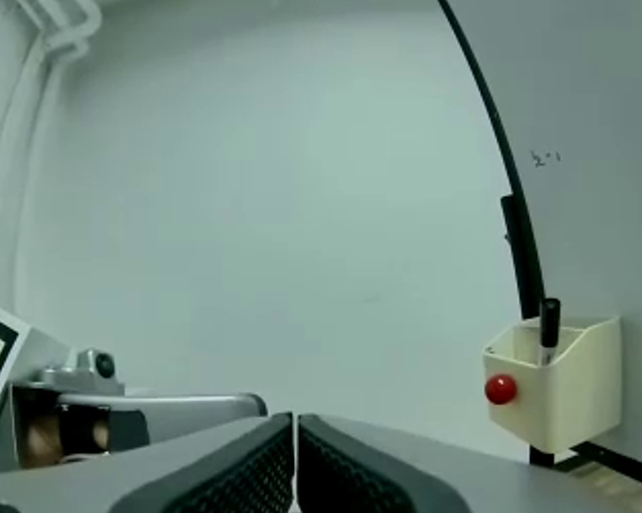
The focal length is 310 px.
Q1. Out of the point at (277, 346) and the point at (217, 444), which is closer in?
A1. the point at (217, 444)

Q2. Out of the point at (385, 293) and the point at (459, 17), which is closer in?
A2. the point at (459, 17)

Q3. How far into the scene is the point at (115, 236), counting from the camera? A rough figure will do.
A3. 1.5 m

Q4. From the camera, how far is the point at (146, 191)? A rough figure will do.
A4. 1.6 m

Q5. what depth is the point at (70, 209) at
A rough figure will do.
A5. 1.5 m

